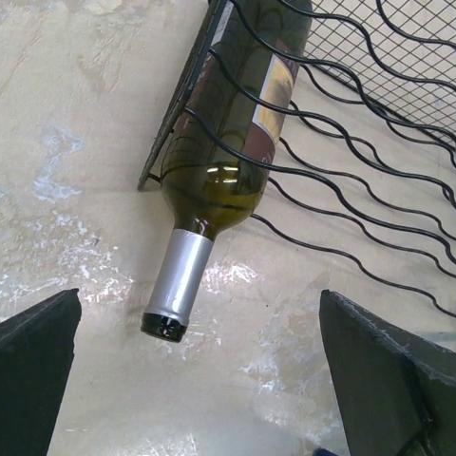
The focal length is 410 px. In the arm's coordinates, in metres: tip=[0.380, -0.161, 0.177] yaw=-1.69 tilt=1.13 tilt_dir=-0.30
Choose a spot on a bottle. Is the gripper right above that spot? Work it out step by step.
Bottle: pixel (213, 184)
Where the gripper would land: (142, 313)
Error right in the picture ≈ 0.036 m
Error up in the picture ≈ 0.080 m
Picture right, in the arm's axes = (cos(yaw), sin(yaw)) = (cos(-1.69), sin(-1.69)) = (-0.119, -0.993)
Picture up, in the arm's axes = (-sin(yaw), cos(yaw)) = (0.993, -0.119)
Move = error right × picture right + error up × picture up = 0.036 × (-0.119, -0.993) + 0.080 × (0.993, -0.119) = (0.075, -0.045) m
New position = tip + move = (0.380, -0.161) + (0.075, -0.045) = (0.455, -0.206) m
Length of the move = √(0.075² + (-0.045)²) = 0.087 m
Lined up (within 0.02 m)? 0.087 ≥ 0.02, so no
